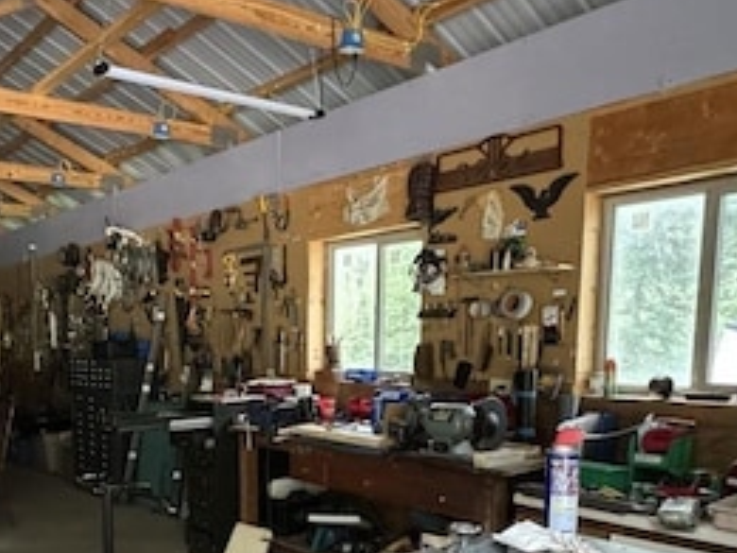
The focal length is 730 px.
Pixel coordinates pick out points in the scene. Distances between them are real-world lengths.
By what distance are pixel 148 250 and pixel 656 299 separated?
3.89 m

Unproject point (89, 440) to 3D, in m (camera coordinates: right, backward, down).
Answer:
(-2.35, -5.70, 1.37)

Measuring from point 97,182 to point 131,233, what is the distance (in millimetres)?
670

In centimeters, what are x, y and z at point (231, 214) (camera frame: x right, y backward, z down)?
(-102, -531, -41)

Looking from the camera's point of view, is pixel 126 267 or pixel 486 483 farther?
pixel 126 267

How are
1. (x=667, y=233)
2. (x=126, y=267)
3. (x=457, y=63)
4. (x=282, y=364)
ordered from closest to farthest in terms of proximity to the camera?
(x=667, y=233), (x=457, y=63), (x=282, y=364), (x=126, y=267)

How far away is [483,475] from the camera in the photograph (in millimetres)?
2918

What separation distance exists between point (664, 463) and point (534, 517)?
0.48 m

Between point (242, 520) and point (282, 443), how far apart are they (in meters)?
0.59

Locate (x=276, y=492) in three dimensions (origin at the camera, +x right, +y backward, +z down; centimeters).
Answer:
(-51, -388, 119)

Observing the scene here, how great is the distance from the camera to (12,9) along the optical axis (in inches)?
186

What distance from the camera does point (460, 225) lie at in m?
3.96

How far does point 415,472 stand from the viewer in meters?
3.14

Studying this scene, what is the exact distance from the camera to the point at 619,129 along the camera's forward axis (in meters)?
3.48

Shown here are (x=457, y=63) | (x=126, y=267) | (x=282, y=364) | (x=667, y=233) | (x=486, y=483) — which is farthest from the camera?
(x=126, y=267)

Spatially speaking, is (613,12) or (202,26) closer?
(613,12)

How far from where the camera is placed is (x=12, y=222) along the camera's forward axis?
8140mm

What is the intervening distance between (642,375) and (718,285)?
0.45 meters

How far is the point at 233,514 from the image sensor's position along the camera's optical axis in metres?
3.99

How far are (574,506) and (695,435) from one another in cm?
176

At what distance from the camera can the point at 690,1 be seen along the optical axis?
11.0ft

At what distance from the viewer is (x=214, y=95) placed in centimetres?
379

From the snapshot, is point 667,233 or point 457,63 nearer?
point 667,233
